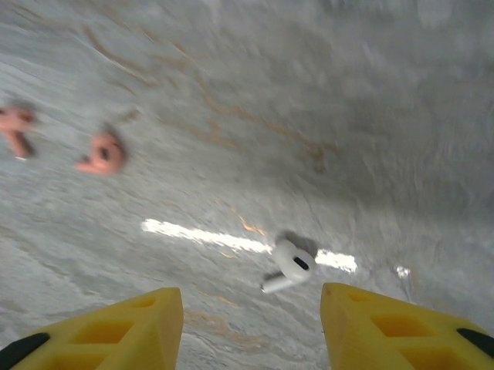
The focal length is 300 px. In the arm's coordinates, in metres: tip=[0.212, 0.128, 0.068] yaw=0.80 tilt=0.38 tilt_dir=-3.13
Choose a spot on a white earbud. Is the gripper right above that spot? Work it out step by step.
White earbud: pixel (297, 265)
Spot straight below the gripper: (283, 233)
Offset right in the image ≈ 0.008 m
Offset up in the image ≈ -0.010 m
Image right, in the arm's axes = (cos(yaw), sin(yaw)) = (cos(0.80), sin(0.80)) = (0.697, 0.717)
Image up, in the arm's axes = (-sin(yaw), cos(yaw)) = (-0.717, 0.697)
Move = offset right · image right + offset up · image up = 0.008 · (0.697, 0.717) + (-0.010) · (-0.717, 0.697) = (0.013, -0.001) m
Target = tip + move = (0.212, 0.128) + (0.013, -0.001) = (0.225, 0.127) m
Length of the move = √(0.013² + (-0.001)²) = 0.013 m
Lined up (within 0.02 m)? 0.013 < 0.02, so yes
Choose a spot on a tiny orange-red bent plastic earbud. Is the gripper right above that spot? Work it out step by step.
Tiny orange-red bent plastic earbud: pixel (105, 161)
Spot straight below the gripper: (283, 233)
Offset right in the image ≈ -0.089 m
Offset up in the image ≈ 0.035 m
Image right, in the arm's axes = (cos(yaw), sin(yaw)) = (cos(0.80), sin(0.80)) = (0.697, 0.717)
Image up, in the arm's axes = (-sin(yaw), cos(yaw)) = (-0.717, 0.697)
Move = offset right · image right + offset up · image up = -0.089 · (0.697, 0.717) + 0.035 · (-0.717, 0.697) = (-0.087, -0.039) m
Target = tip + move = (0.212, 0.128) + (-0.087, -0.039) = (0.125, 0.089) m
Length of the move = √((-0.087)² + (-0.039)²) = 0.095 m
Lined up (within 0.02 m)? 0.095 ≥ 0.02, so no
